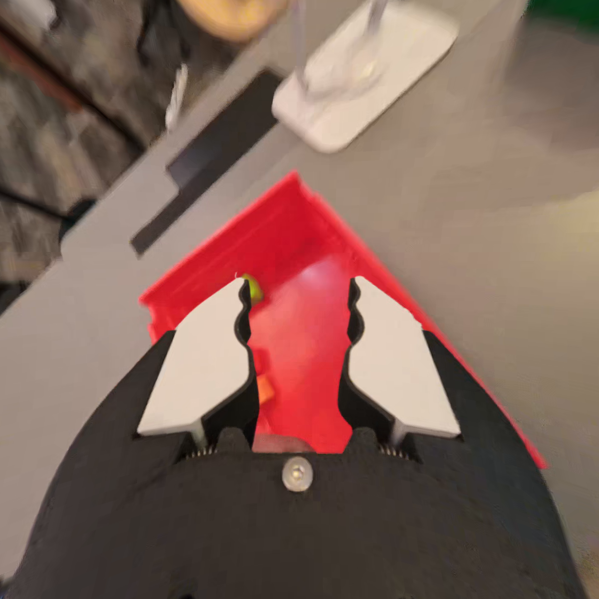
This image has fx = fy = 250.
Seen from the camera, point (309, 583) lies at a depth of 37 millimeters.
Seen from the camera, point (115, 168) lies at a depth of 1639 millimeters.
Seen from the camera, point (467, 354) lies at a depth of 252 millimeters.
